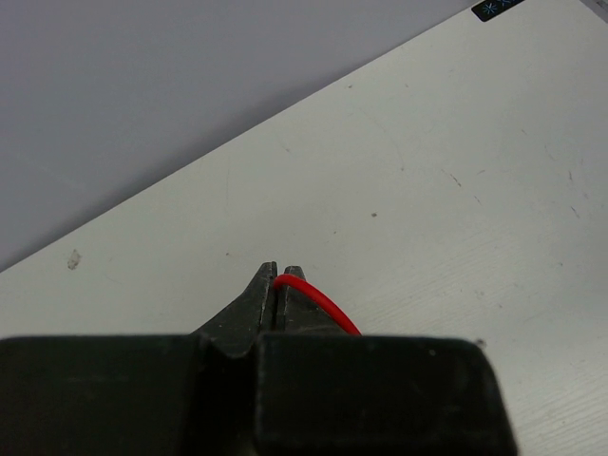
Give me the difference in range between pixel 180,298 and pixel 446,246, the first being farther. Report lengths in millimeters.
72

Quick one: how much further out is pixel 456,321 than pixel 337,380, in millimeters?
395

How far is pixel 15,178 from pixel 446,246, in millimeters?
562

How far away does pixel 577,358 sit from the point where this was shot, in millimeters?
386

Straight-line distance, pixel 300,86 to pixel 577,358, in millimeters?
485

